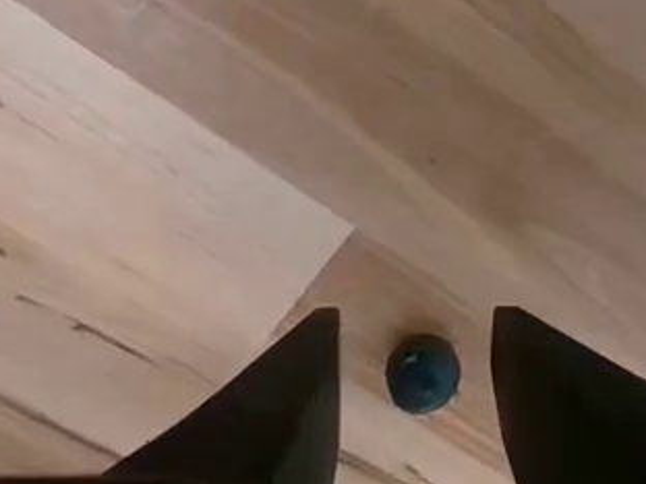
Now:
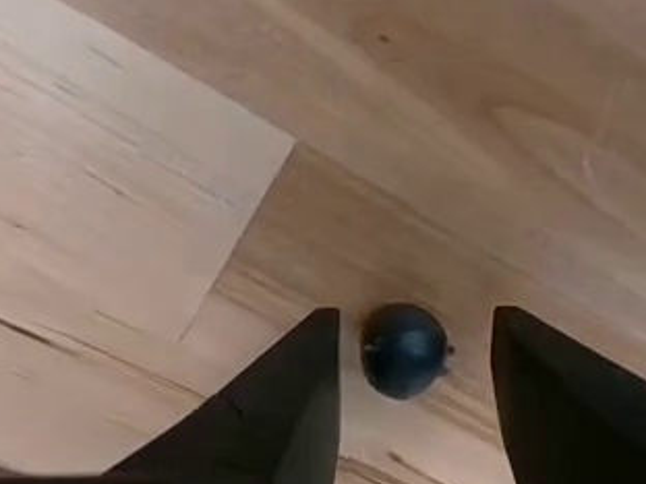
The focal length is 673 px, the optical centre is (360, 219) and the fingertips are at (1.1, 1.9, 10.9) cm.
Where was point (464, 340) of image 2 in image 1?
[471, 385]
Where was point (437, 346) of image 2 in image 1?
[450, 380]
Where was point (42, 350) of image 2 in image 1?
[135, 361]
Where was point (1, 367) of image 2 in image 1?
[100, 369]
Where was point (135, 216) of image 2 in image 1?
[219, 270]
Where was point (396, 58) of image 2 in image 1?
[441, 176]
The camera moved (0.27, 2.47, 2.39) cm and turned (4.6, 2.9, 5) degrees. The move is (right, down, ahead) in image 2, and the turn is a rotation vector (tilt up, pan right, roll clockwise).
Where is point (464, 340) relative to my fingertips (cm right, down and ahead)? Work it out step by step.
Same point in image 1: (471, 385)
Lens distortion: small
With the camera's turn undone = (471, 385) rotated by (-4.6, -2.9, -5) degrees = (455, 433)
Shift in y = 433 - 340 = 93 px
Pixels from centre = 433 - 219 = 214 px
Depth = (focal length × move down - pixels from centre × move ahead) / shift = (673 × 2.47 - 214 × 2.39) / 93 = (1662.31 - 511.46) / 93 = 1150.85 / 93 = 12.4 cm
Right of the camera = (x - centre x) × depth / focal length = (464 - 360) × 12.4 / 673 = 1.9 cm
Down from the camera = (y - centre y) × depth / focal length = (340 - 219) × 12.4 / 673 = 2.2 cm
From the fingertips = (right, down, depth) - fingertips = (1.9, 2.2, 12.4) - (1.1, 1.9, 10.9) = (0.8, 0.3, 1.5) cm
Between the fingers? maybe
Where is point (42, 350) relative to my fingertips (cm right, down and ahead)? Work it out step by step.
Same point in image 1: (135, 361)
Lens distortion: small
With the camera's turn undone = (135, 361) rotated by (-4.6, -2.9, -5) degrees = (107, 443)
Shift in y = 443 - 350 = 93 px
Pixels from centre = 443 - 219 = 224 px
Depth = (focal length × move down - pixels from centre × move ahead) / shift = (673 × 2.47 - 224 × 2.39) / 93 = (1662.31 - 535.36) / 93 = 1126.95 / 93 = 12.1 cm
Right of the camera = (x - centre x) × depth / focal length = (42 - 360) × 12.1 / 673 = -5.7 cm
Down from the camera = (y - centre y) × depth / focal length = (350 - 219) × 12.1 / 673 = 2.4 cm
From the fingertips = (right, down, depth) - fingertips = (-5.7, 2.4, 12.1) - (1.1, 1.9, 10.9) = (-6.8, 0.5, 1.2) cm
Between the fingers? no
